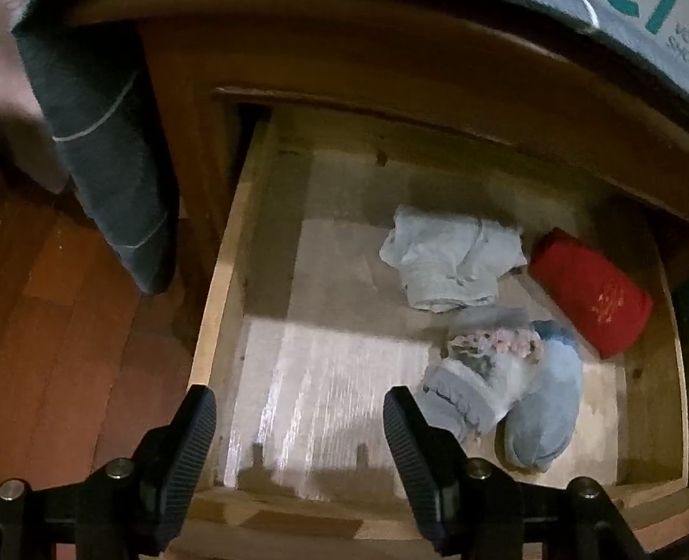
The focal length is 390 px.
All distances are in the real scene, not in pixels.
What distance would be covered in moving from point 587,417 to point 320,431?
0.222 m

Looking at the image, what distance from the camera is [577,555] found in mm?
50

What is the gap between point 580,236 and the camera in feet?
1.131

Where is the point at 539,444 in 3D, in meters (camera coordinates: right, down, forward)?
(0.128, 0.103, 0.209)

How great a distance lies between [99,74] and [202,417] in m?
0.147

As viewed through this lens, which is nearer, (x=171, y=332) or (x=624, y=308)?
(x=624, y=308)

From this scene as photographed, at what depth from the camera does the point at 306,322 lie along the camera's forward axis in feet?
0.850

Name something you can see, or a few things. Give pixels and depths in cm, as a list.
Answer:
- wooden floor (9, 358): 41.9 cm
- blue roll (544, 408): 21.7 cm
- wooden drawer (217, 295): 18.7 cm
- red roll (595, 295): 26.2 cm
- blue checked cloth (103, 156): 16.2 cm

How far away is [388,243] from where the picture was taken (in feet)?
0.916

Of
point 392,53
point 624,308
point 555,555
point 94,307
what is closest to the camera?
point 555,555

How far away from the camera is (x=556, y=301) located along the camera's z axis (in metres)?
0.291

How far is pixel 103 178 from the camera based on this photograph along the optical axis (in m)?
0.175

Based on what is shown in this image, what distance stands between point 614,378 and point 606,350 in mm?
38

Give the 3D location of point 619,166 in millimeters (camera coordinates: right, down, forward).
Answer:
(156, -63, 169)

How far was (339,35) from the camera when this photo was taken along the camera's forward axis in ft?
0.425

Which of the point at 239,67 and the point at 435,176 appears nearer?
the point at 239,67

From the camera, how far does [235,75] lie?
151 millimetres

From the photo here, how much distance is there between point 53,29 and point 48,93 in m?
0.030
